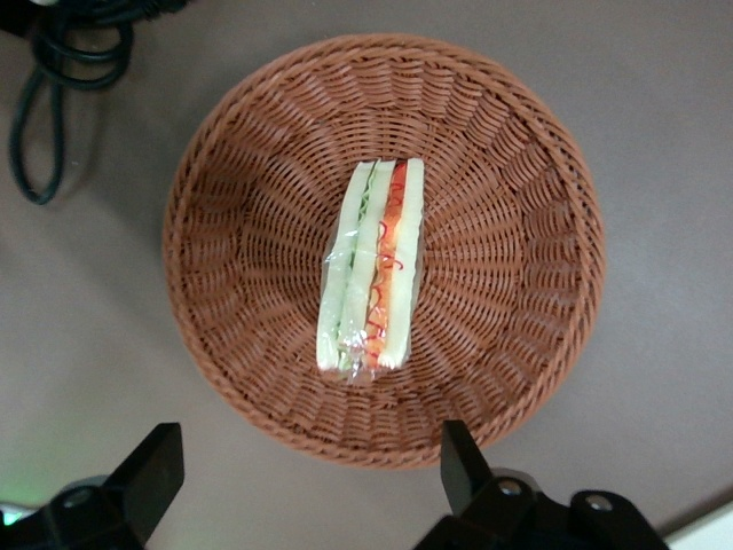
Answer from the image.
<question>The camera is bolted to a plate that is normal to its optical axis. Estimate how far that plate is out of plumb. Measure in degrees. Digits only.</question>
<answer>77</answer>
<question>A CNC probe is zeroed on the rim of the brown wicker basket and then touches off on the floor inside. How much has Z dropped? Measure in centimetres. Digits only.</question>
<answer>4.2</answer>
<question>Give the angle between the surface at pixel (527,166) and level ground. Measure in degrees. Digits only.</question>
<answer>60</answer>
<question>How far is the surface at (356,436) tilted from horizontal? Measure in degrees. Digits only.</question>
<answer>56</answer>
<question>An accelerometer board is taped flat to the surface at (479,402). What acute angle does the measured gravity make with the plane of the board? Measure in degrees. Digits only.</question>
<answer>29</answer>
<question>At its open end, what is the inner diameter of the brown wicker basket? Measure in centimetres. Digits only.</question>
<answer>27.5</answer>
